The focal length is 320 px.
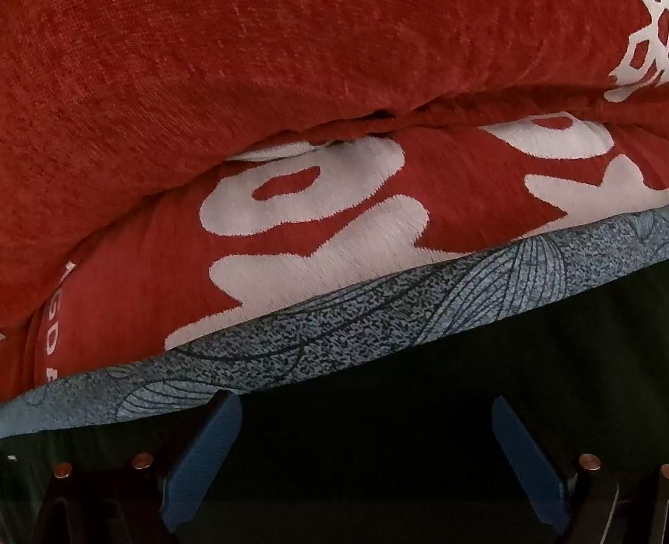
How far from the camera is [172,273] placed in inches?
7.44

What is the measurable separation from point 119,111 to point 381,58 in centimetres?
12.7

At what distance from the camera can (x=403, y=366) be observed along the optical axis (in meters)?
0.118

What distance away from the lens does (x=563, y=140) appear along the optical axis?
170 millimetres

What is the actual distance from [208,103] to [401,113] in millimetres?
110

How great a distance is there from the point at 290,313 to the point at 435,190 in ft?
0.341

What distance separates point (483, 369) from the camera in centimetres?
11.1

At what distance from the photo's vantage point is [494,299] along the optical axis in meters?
0.116

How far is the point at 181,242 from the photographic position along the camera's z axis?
0.197m

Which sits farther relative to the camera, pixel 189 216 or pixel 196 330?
pixel 189 216

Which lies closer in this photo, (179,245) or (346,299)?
(346,299)

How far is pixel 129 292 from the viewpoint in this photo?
0.629 ft

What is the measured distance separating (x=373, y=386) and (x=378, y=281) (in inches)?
1.62

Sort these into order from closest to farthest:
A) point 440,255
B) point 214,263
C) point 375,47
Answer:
point 375,47, point 440,255, point 214,263

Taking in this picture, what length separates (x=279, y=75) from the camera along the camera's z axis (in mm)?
128

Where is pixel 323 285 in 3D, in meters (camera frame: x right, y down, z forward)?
(-0.005, 0.007, 0.162)

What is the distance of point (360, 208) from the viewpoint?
174 millimetres

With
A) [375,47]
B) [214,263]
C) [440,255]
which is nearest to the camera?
[375,47]

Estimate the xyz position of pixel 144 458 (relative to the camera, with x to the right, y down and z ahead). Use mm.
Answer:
(-55, 49, 67)

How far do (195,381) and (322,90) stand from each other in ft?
0.483

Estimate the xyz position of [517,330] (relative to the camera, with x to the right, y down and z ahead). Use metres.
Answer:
(0.074, 0.023, 0.114)

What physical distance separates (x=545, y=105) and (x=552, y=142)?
37mm

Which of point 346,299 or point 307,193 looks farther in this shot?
point 307,193
